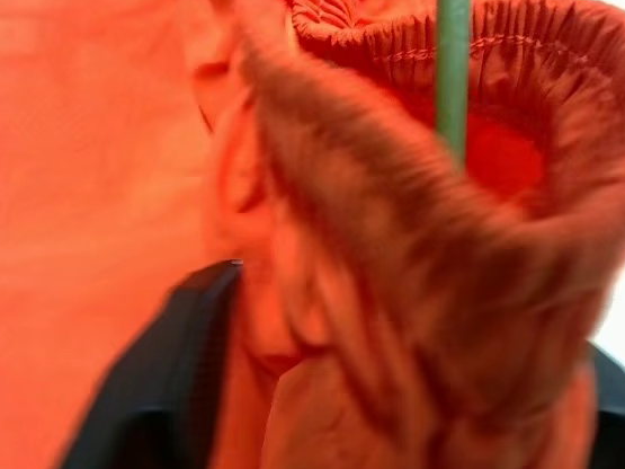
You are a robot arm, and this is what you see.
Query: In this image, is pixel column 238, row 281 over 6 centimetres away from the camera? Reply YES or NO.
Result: YES
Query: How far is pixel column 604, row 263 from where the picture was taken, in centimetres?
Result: The depth is 7.7 centimetres.
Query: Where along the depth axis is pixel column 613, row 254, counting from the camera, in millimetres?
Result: Depth: 77 millimetres.
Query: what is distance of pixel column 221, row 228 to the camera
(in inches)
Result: Around 4.1 inches.
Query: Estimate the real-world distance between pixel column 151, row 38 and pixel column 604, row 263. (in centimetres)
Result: Straight line: 12.5 centimetres.
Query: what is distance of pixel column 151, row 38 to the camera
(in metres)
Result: The depth is 0.126 metres.
